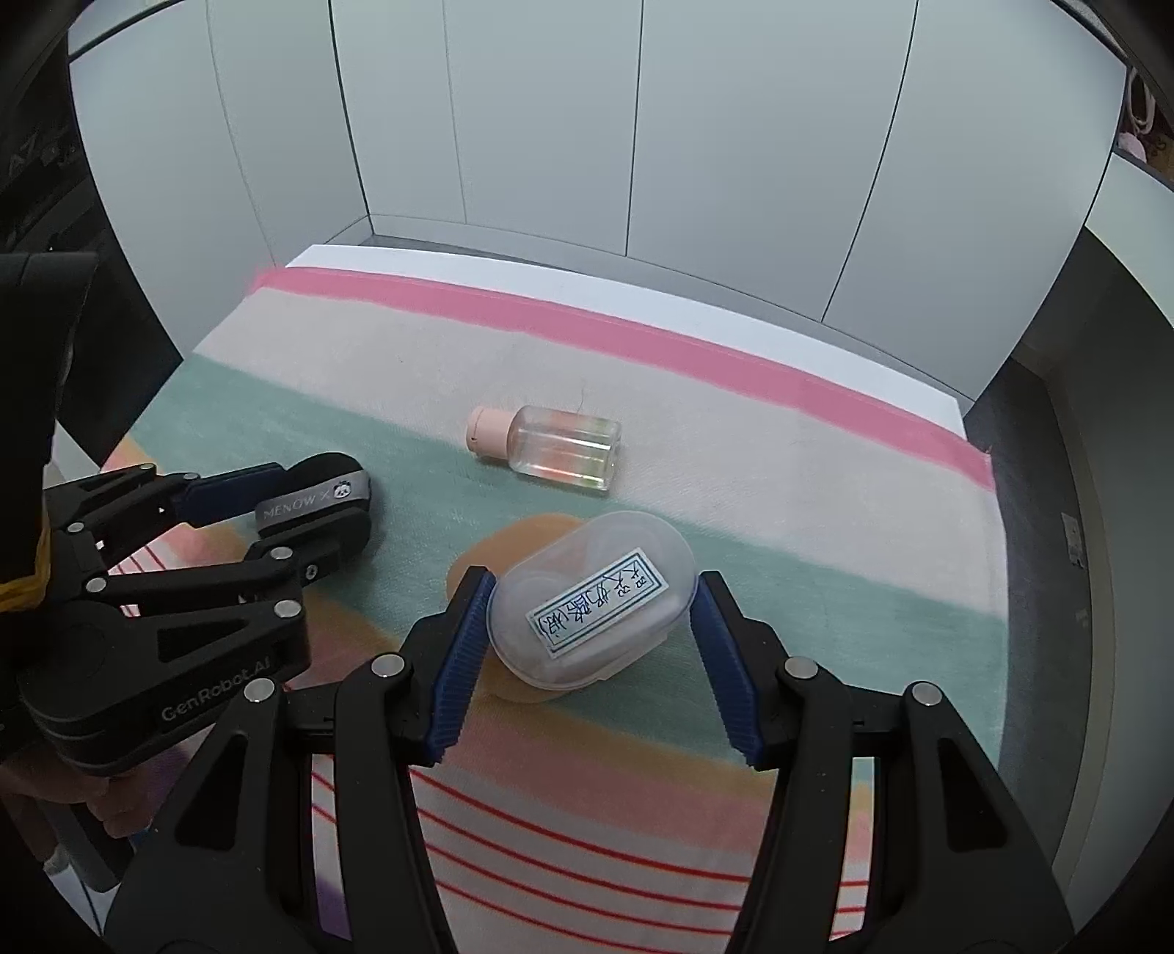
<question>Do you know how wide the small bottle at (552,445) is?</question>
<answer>About 0.028 m</answer>
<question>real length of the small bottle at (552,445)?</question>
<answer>About 0.061 m</answer>
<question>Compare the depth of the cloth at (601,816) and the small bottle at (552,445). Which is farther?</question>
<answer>The small bottle</answer>
